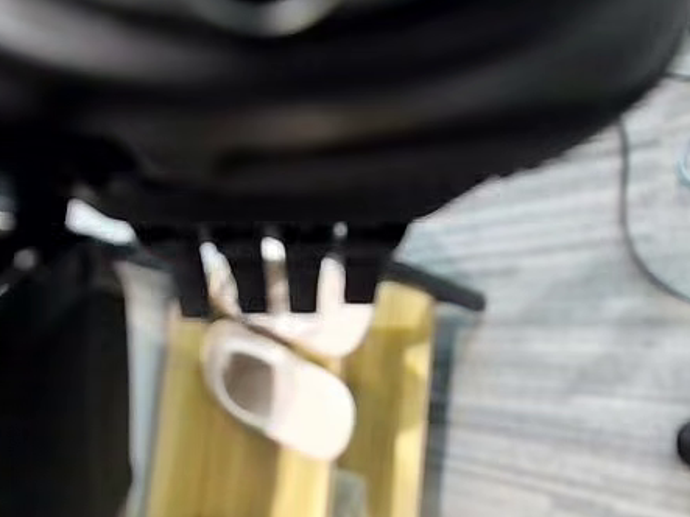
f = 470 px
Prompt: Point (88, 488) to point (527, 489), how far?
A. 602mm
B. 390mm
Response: A.

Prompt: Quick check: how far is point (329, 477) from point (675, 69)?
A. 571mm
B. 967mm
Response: A.

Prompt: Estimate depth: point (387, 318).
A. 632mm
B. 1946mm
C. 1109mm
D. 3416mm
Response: A.

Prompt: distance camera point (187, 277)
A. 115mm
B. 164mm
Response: A.

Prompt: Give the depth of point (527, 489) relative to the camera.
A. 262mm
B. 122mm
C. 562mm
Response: C.

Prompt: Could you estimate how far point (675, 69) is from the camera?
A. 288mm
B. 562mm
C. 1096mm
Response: B.

